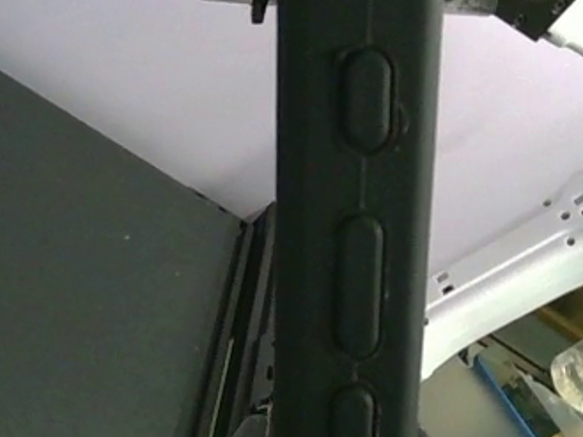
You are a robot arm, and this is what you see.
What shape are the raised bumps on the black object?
Elongated ovals with rounded ends.

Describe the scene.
A black object with raised button-like bumps runs down the middle of the view, in front of a pale background. A large dark surface fills the left side, and a light-coloured part with small holes is on the right. Some clutter shows in the lower right corner.

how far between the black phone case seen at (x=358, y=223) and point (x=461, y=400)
0.787 metres

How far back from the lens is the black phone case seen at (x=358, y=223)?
0.059 metres

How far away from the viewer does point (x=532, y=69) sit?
0.699 metres

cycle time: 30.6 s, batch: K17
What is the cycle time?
The cycle time is 30.6 s.

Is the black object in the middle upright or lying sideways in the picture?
It appears upright in the picture, running from top to bottom.

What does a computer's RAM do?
RAM temporarily holds the data and programs the computer is currently using.

